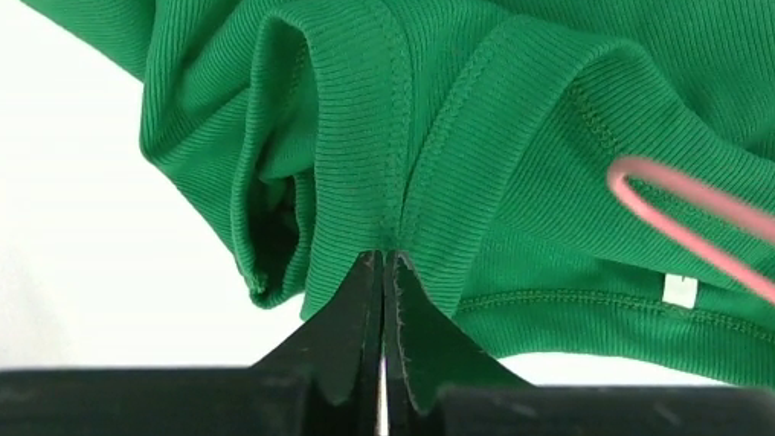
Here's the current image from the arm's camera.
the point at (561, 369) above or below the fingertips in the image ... below
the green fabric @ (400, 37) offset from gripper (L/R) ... right by 0.3cm
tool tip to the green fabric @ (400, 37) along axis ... 3.5cm
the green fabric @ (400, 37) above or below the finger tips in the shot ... above
